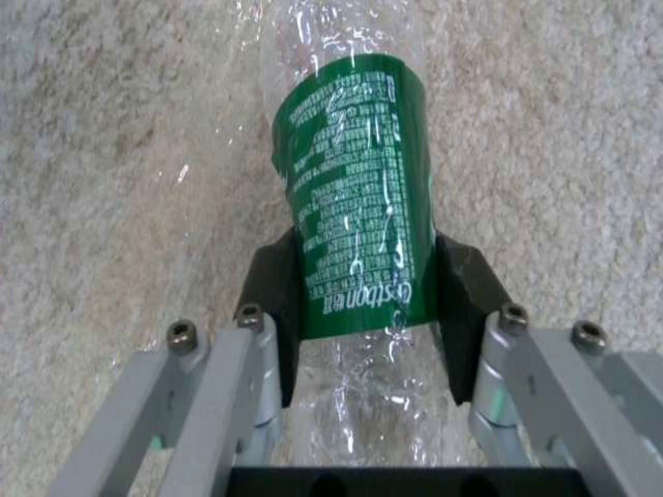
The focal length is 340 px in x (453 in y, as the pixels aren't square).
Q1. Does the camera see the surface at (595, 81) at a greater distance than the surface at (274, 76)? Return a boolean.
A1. true

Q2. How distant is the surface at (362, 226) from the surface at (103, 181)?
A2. About 5.1 in, straight-line.

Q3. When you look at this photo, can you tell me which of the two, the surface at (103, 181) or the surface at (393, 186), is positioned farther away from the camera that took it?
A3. The surface at (103, 181) is the more distant one.

